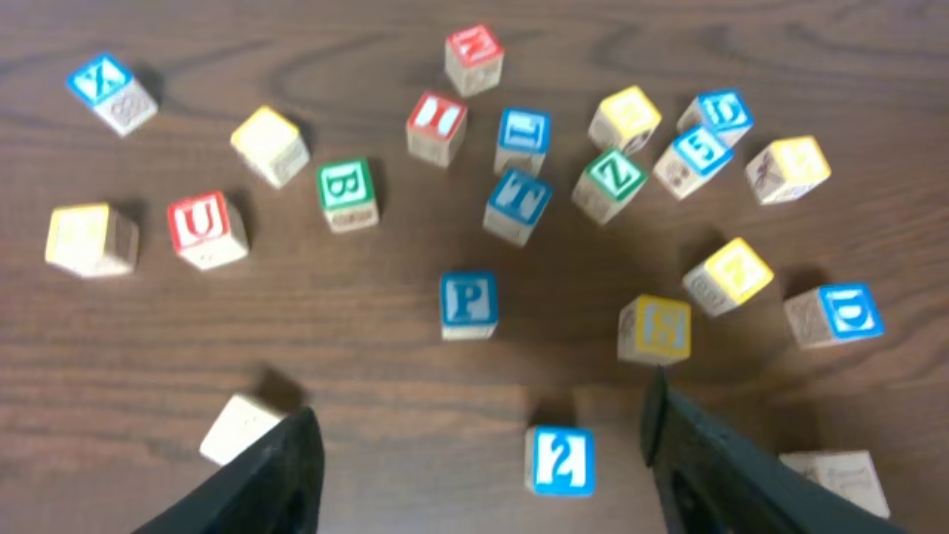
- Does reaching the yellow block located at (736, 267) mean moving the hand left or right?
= right
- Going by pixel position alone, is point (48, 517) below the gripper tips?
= yes
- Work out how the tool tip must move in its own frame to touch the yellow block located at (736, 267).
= 152 mm right; 45 mm down; 179 mm forward
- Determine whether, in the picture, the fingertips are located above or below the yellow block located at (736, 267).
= below
